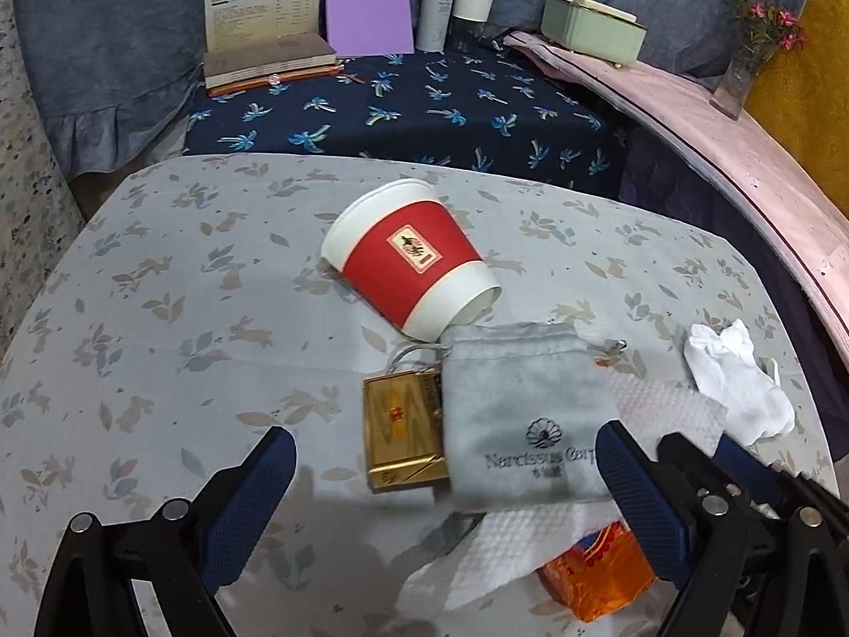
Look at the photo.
Give a pixel on a purple board, and its distance along the optical axis in m.

(x=369, y=6), 0.538 meters

Check whether the camera can see a green box.

yep

Planning a pinch grasp on the gold box: how wide is it?

0.031 meters

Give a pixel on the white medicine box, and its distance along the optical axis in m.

I can't spot any white medicine box.

Give the pixel coordinates of the rabbit-print tablecloth.

(x=177, y=347)

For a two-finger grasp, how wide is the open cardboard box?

This image doesn't seem to have an open cardboard box in it.

